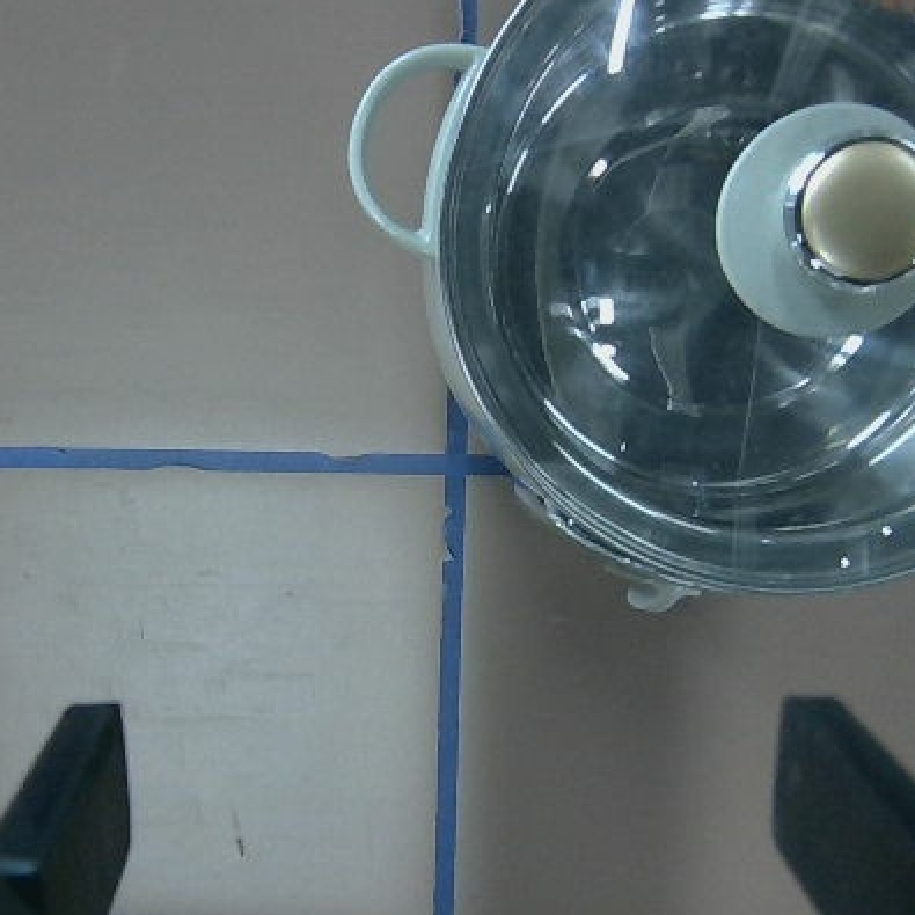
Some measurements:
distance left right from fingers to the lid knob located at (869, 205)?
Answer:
right: 12.2 centimetres
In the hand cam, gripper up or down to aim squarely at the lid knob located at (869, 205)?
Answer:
up
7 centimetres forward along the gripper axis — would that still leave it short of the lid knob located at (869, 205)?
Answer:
yes
